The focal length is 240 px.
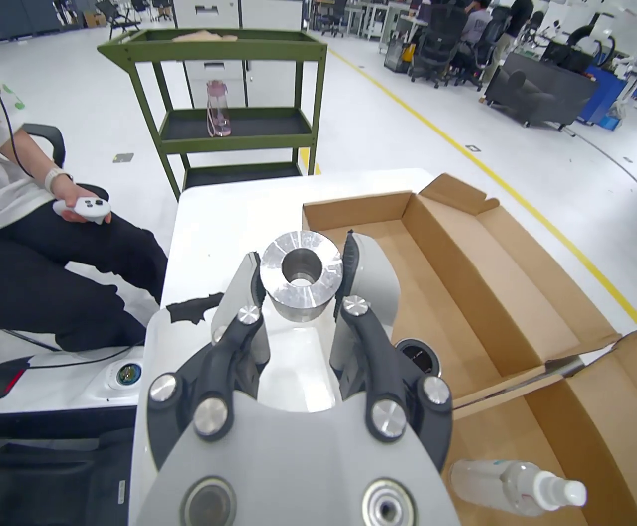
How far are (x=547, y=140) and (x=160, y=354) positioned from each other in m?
3.376

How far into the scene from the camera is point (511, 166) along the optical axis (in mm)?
1761

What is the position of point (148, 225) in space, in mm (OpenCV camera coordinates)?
(-822, -131, 1180)

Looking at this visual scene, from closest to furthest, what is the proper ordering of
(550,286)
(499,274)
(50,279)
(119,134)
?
1. (499,274)
2. (550,286)
3. (50,279)
4. (119,134)

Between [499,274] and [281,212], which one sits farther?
[281,212]

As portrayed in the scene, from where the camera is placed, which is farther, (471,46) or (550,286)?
(471,46)

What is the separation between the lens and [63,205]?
466 mm

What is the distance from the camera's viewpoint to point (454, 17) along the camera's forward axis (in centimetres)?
244.0

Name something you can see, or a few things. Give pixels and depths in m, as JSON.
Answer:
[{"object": "bushing", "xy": [301, 293], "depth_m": 0.105}, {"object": "green cart", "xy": [265, 141], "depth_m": 0.979}]

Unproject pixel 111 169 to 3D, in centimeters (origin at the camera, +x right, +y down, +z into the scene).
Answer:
(-126.5, -51.6, 144.6)

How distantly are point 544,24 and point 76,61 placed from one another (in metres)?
5.934

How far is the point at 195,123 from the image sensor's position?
105.8cm

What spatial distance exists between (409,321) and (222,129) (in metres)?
1.074

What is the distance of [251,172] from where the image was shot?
1.282 m

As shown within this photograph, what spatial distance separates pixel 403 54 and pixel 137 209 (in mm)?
3932

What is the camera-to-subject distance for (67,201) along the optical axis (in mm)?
463

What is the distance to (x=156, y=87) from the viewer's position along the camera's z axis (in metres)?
2.305

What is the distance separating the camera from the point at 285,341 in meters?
0.321
